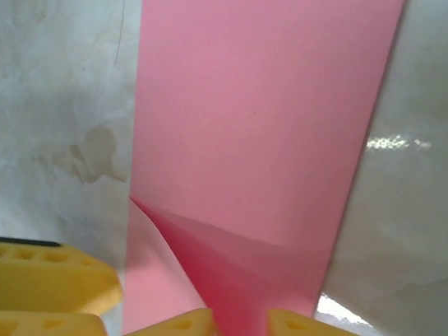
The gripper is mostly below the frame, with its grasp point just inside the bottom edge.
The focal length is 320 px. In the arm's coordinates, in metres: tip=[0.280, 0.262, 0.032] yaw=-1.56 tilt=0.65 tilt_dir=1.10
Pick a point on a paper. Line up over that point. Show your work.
Paper: at (257, 91)
Where the gripper would land: (278, 292)
Error right in the image ≈ -0.007 m
Error up in the image ≈ 0.068 m
Image right, in the arm's axes = (cos(yaw), sin(yaw)) = (cos(-1.56), sin(-1.56)) = (0.011, -1.000)
Image up, in the arm's axes = (-sin(yaw), cos(yaw)) = (1.000, 0.011)
Move = error right × image right + error up × image up = -0.007 × (0.011, -1.000) + 0.068 × (1.000, 0.011) = (0.068, 0.008) m
New position = tip + move = (0.280, 0.262) + (0.068, 0.008) = (0.348, 0.270) m
Length of the move = √(0.068² + 0.008²) = 0.068 m
Already lined up (within 0.02 m)? 0.068 ≥ 0.02, so no
